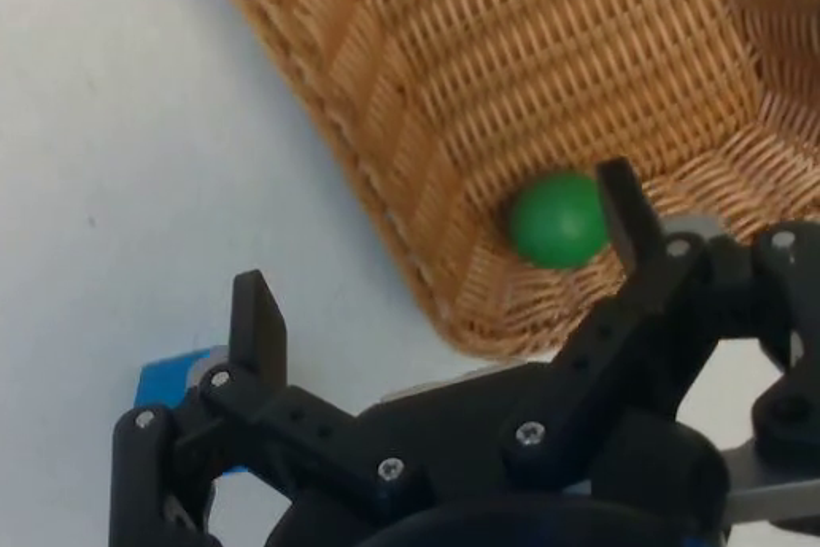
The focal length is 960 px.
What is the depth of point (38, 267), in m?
0.481
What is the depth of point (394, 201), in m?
0.389
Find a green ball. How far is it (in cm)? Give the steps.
Position in the image: (556, 218)
Edges: (546, 177), (566, 267)
Size in the image = √((566 - 546)² + (267 - 177)²) = 92 px
Real size ≈ 3.9 cm
Depth = focal length × real size / size in the image = 960 × 3.9 / 92 = 40.7 cm
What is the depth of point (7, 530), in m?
0.610
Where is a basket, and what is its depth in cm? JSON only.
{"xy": [450, 88], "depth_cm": 40.7}
